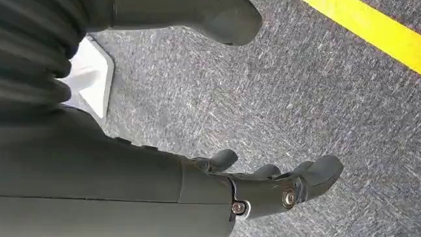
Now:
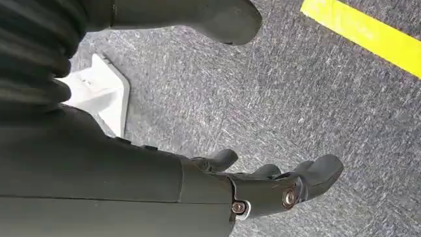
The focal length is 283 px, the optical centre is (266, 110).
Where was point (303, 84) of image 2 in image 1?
[293, 70]
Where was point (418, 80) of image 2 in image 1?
[408, 69]
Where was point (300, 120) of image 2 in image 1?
[289, 105]
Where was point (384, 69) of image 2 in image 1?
[375, 57]
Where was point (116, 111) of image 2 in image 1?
[99, 90]
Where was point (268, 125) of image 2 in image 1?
[256, 109]
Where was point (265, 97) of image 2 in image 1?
[254, 82]
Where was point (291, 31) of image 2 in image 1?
[284, 15]
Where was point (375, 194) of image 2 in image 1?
[359, 181]
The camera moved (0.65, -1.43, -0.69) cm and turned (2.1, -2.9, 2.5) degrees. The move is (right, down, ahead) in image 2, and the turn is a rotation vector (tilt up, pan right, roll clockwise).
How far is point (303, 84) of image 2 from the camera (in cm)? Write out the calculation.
Same point in image 1: (293, 70)
Lens distortion: small
Without the rotation = (293, 70) rotated by (-2.1, 2.9, -2.5) degrees = (306, 79)
Shift in y = 79 - 84 = -5 px, too small to triangulate
Depth ≈ 72.1 cm
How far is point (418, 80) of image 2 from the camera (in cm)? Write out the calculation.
Same point in image 1: (408, 69)
Lens distortion: small
Without the rotation = (408, 69) rotated by (-2.1, 2.9, -2.5) degrees = (424, 72)
Shift in y = 72 - 80 = -8 px, too small to triangulate
Depth ≈ 56.1 cm
